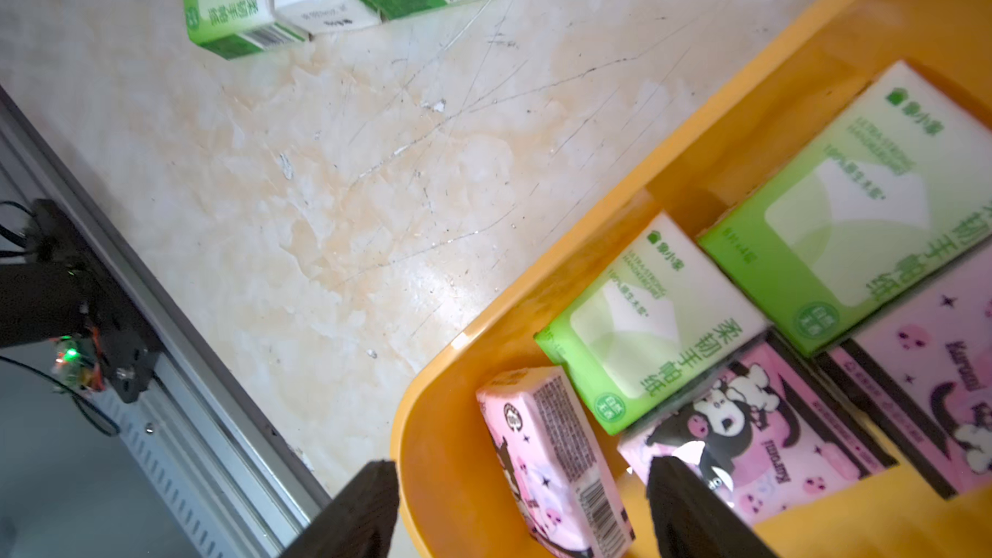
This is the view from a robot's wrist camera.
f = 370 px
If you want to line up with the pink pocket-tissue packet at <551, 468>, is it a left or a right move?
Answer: Right
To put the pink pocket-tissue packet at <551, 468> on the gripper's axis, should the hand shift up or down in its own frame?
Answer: Down
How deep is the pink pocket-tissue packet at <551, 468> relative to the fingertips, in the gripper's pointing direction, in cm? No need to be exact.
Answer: 3 cm
